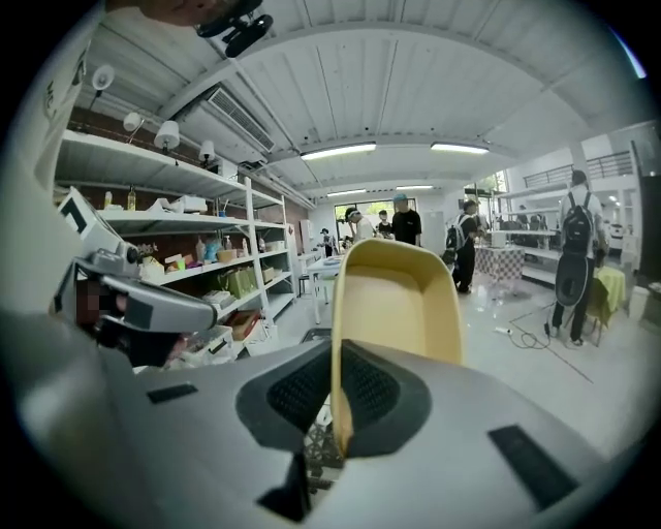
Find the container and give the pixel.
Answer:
(397, 300)

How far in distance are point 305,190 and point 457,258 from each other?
449.5cm

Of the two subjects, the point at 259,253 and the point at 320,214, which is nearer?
the point at 259,253

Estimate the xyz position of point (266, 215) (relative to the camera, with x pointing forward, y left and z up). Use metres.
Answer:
(3.359, 1.543, 1.123)

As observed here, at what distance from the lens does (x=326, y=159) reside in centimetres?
323.2

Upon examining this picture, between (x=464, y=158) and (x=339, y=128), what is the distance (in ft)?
10.69

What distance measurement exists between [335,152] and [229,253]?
2227mm

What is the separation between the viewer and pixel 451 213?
5186 millimetres

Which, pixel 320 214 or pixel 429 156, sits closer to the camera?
pixel 429 156

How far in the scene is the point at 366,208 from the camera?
5619 millimetres

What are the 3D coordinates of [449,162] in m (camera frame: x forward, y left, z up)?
(3.150, -3.076, 2.693)

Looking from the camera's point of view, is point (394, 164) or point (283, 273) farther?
point (394, 164)

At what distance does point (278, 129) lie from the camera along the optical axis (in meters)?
1.98

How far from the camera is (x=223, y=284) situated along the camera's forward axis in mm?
1502

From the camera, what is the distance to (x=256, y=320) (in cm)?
189.8

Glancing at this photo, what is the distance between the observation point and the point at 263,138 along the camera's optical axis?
6.125 ft

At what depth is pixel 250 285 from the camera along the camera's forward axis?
1.77 m

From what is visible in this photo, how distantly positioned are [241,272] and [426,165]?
16.145ft
